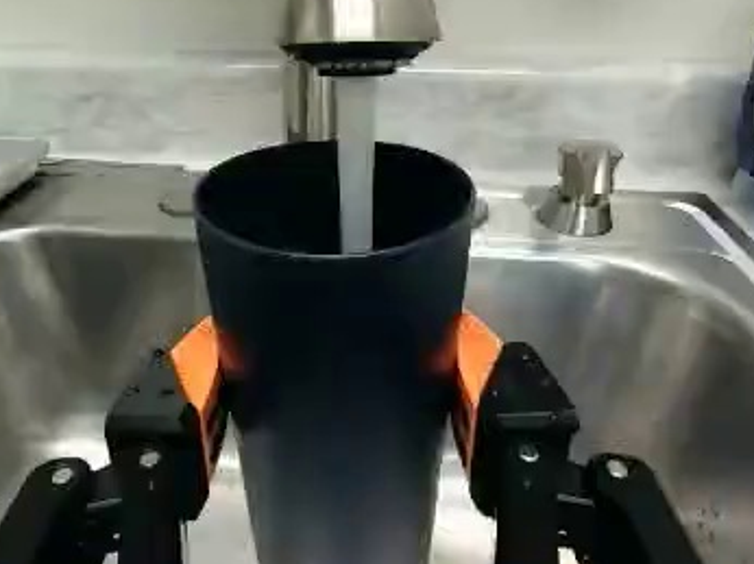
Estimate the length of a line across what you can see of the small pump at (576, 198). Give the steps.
Actual span ≈ 7.0 cm
Edges: (571, 236), (585, 139)
Span in pixels = √((585 − 571)² + (236 − 139)²) = 98 px
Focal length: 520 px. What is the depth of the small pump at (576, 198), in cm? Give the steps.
Depth = focal length × actual span ÷ span in pixels = 520 × 7.0 ÷ 98 = 37.1 cm
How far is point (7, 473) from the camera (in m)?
0.416
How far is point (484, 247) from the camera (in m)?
0.374
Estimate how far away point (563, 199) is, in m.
0.387
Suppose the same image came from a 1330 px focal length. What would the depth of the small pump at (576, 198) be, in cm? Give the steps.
Depth = focal length × actual span ÷ span in pixels = 1330 × 7.0 ÷ 98 = 95.0 cm
